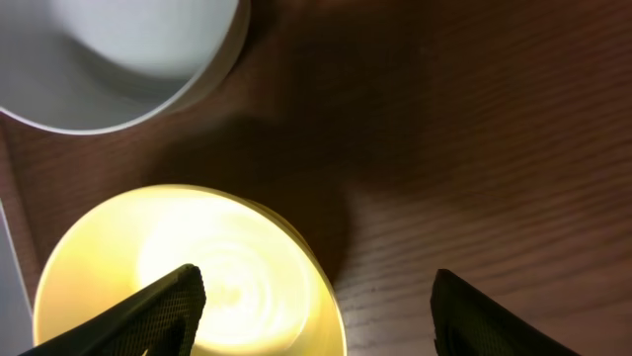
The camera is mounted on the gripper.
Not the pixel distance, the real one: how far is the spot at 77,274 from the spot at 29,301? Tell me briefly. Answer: Around 7.1 cm.
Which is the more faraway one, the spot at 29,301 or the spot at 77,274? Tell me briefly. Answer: Probably the spot at 29,301.
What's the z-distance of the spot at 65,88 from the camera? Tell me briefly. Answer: Roughly 14.6 cm.
